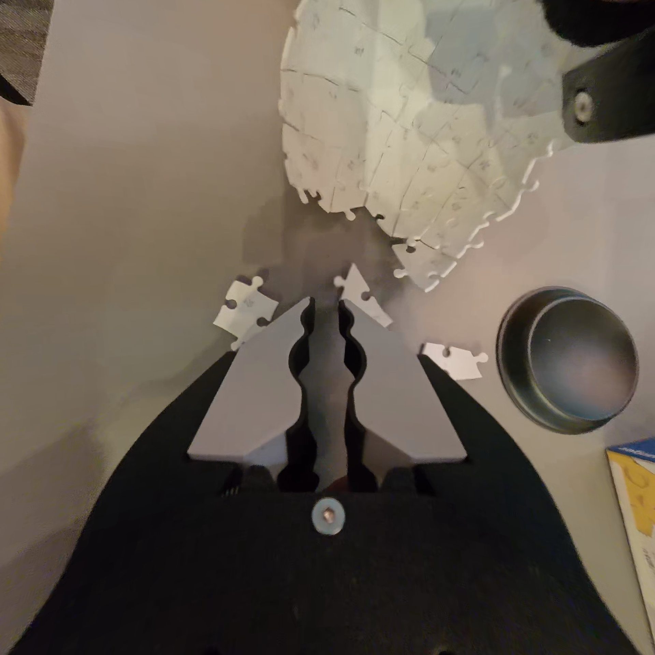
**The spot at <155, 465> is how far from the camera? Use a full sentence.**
The spot at <155, 465> appears at a camera distance of 0.061m.

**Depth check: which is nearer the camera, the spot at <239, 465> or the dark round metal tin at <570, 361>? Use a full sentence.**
Measured from the camera, the closer of the spot at <239, 465> and the dark round metal tin at <570, 361> is the spot at <239, 465>.

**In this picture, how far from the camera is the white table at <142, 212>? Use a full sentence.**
From the lens, the white table at <142, 212> is about 0.153m away.

